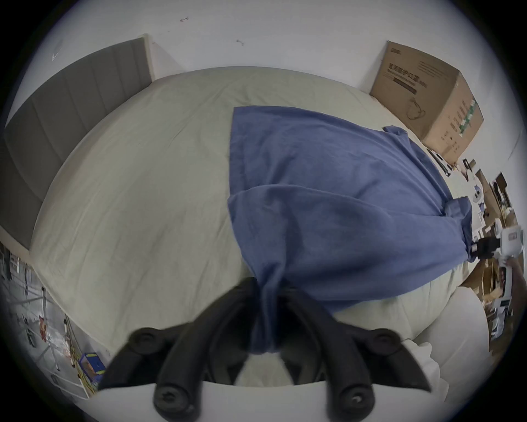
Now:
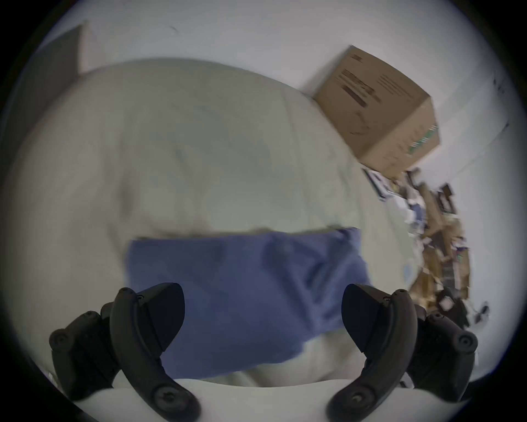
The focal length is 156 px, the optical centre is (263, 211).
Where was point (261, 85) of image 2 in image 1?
[327, 82]
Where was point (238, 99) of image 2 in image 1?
[317, 88]
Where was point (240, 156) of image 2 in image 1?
[340, 118]
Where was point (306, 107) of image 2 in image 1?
[368, 99]
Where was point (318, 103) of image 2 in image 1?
[376, 98]
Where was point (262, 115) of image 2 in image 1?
[341, 99]
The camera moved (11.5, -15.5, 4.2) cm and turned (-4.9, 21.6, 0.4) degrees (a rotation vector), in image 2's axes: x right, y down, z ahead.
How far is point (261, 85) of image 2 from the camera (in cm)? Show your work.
Same point in image 1: (327, 82)
Lens distortion: too large to triangulate
Estimated depth ≈ 59.2 cm
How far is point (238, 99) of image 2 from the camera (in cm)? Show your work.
Same point in image 1: (317, 88)
Lens distortion: too large to triangulate
Estimated depth ≈ 43.1 cm
